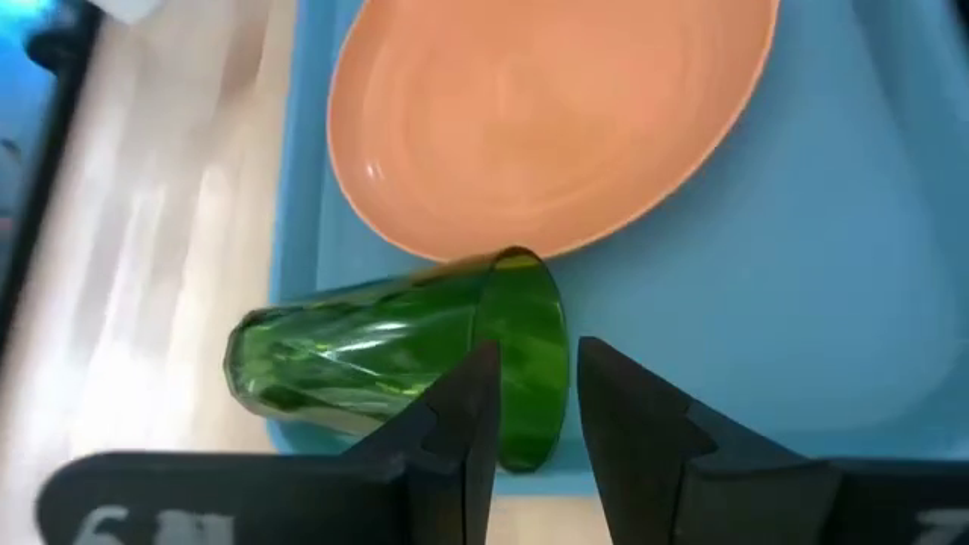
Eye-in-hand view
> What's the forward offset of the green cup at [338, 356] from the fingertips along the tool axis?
Approximately 4 inches.
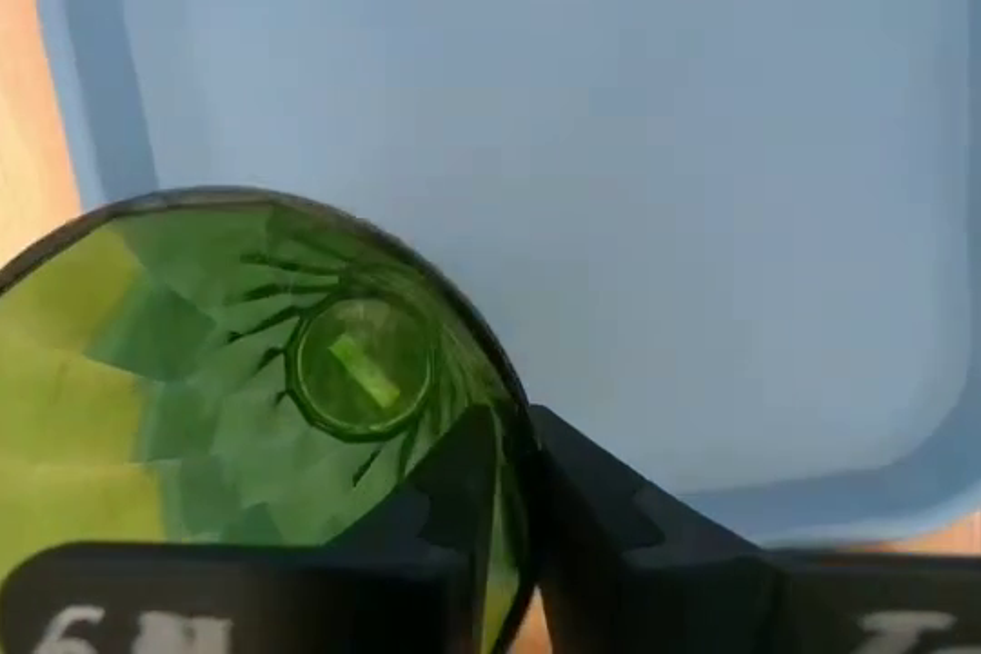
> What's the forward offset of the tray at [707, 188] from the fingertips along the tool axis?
Approximately 6 inches.
